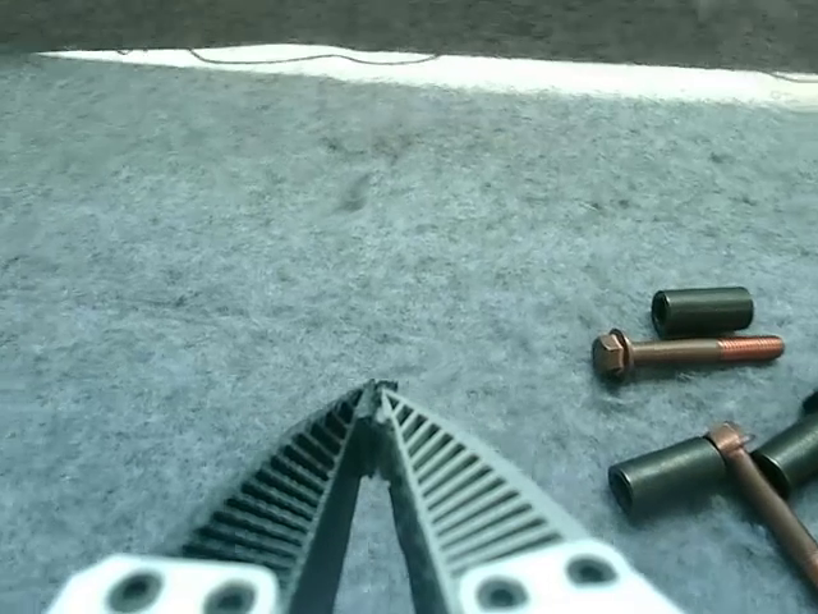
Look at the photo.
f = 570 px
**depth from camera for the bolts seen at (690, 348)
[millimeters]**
Approximately 225 millimeters.

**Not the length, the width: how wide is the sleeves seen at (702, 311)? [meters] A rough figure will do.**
Approximately 0.02 meters.

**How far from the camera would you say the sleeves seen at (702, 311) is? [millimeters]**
Approximately 229 millimeters.

